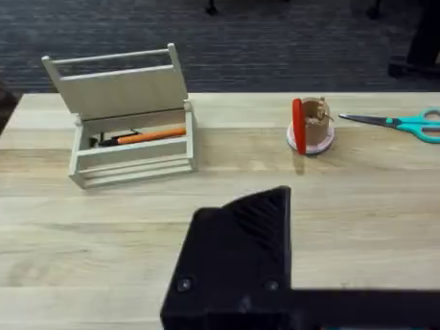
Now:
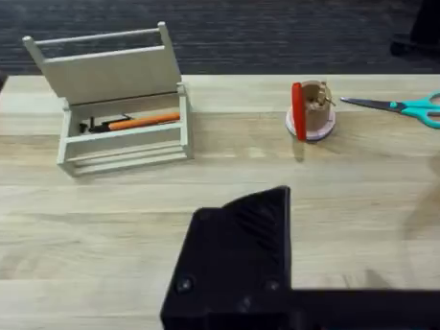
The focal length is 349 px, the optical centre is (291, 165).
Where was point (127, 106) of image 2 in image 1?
[136, 121]
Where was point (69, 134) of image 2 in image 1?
[80, 148]
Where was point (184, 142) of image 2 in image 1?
[189, 155]
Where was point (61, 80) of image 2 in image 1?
[76, 96]
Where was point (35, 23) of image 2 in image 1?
[45, 46]
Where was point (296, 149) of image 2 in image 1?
[297, 162]
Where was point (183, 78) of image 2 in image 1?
[189, 95]
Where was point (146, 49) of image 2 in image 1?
[155, 68]
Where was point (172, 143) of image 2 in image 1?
[178, 156]
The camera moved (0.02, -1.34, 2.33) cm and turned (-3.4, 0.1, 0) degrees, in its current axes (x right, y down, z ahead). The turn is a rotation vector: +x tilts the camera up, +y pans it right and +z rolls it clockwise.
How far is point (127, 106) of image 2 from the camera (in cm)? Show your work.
In image 1: (136, 121)
Lens distortion: small
With the camera's turn undone = (136, 121) rotated by (3.4, -0.1, 0) degrees = (134, 100)
Shift in x = 134 - 127 = 7 px, too small to triangulate
Depth by eye ≈ 57.2 cm
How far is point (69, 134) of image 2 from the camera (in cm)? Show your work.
In image 1: (80, 148)
Lens distortion: small
With the camera's turn undone = (80, 148) rotated by (3.4, -0.1, 0) degrees = (78, 127)
Shift in x = 78 - 69 = 9 px, too small to triangulate
Depth by eye ≈ 52.5 cm
